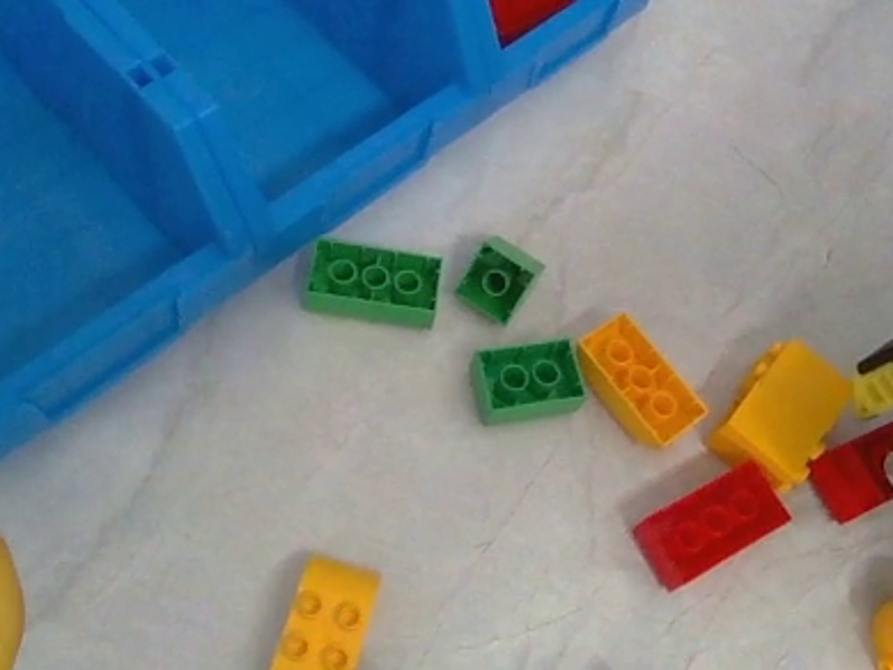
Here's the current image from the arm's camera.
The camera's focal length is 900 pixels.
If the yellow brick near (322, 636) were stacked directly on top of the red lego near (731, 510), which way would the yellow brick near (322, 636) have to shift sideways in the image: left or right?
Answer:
Right
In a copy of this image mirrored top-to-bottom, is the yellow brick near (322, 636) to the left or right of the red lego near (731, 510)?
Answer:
Left
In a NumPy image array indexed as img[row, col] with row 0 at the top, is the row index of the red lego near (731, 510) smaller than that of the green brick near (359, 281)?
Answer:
No
